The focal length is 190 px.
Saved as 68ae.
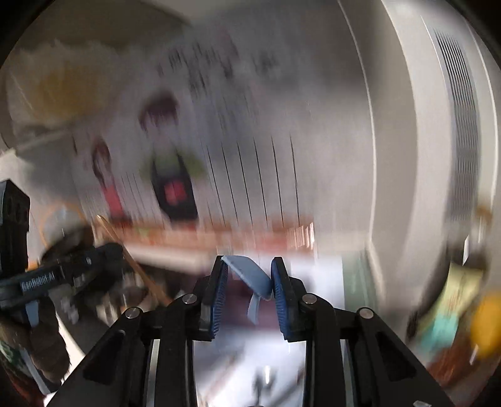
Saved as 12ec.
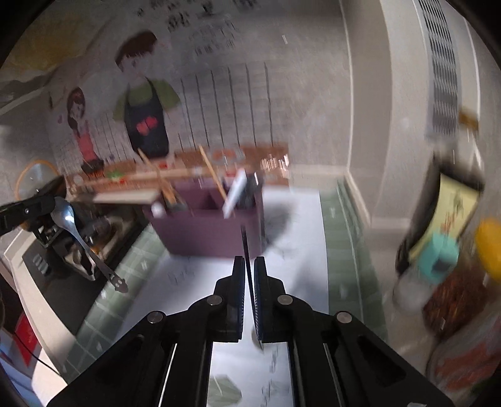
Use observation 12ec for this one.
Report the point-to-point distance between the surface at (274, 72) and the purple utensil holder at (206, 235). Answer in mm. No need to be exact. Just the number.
350
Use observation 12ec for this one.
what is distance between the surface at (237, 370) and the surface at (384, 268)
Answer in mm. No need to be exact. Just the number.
269
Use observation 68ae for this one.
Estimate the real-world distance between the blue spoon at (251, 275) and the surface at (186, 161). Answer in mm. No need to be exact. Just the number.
450
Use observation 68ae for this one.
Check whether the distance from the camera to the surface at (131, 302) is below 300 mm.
no
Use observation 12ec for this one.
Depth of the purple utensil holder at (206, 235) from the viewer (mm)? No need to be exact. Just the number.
281
